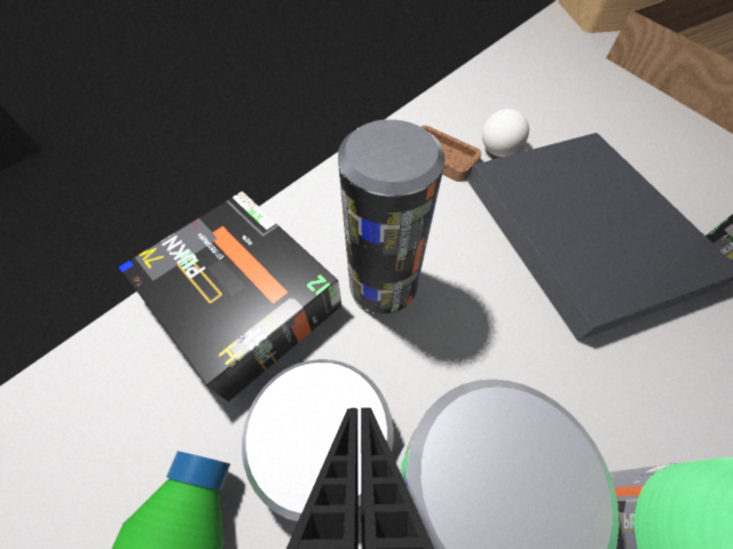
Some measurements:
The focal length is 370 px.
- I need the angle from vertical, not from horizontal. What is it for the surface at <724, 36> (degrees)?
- 90 degrees
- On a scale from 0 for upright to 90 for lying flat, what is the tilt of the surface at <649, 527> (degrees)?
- 0 degrees
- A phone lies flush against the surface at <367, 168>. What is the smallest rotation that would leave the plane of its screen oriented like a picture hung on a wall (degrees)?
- 89 degrees
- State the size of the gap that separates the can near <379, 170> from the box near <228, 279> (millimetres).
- 10 millimeters
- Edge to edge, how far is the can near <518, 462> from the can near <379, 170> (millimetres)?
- 85 millimeters
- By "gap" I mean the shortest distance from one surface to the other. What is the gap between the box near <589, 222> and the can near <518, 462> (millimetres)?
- 108 millimeters
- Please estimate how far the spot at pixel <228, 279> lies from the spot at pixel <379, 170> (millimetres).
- 137 millimeters
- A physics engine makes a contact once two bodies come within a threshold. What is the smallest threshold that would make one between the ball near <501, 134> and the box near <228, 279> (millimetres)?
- 210 millimeters
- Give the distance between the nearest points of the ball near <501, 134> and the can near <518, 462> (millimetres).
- 256 millimeters
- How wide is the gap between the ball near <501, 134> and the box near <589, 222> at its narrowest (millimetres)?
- 8 millimeters
